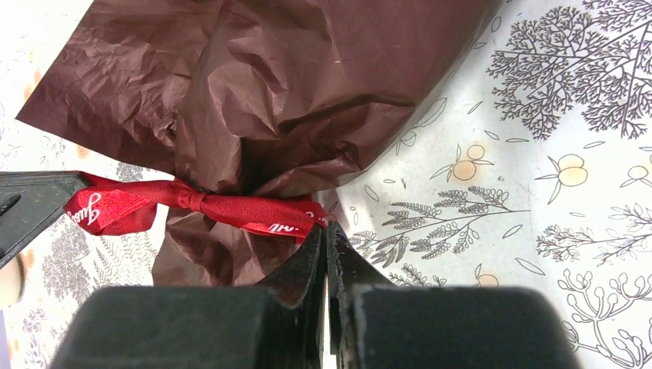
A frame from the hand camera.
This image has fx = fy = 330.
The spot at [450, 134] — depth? approx. 7 in
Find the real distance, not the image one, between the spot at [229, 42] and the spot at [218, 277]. approx. 5 in
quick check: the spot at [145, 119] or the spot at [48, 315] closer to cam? the spot at [145, 119]
